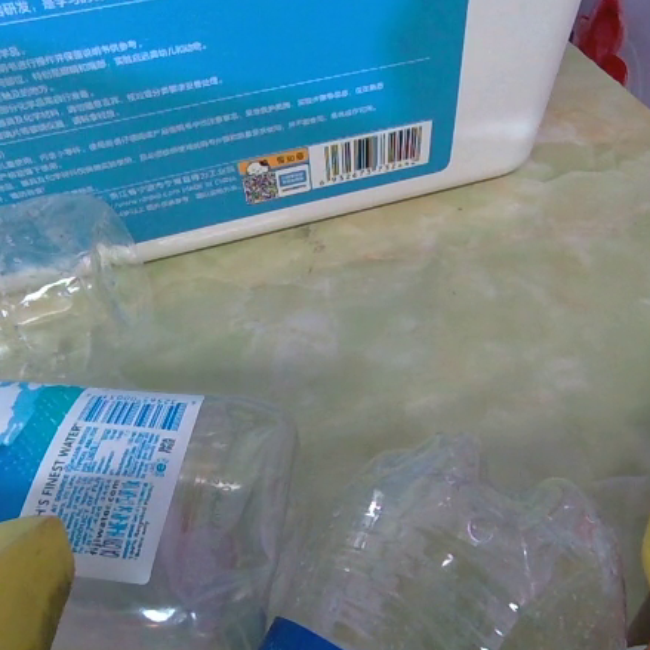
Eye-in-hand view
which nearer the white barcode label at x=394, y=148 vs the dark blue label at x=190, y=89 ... the dark blue label
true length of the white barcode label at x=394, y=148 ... 4.7 cm
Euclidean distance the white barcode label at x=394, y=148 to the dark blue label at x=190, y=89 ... 7.8 cm
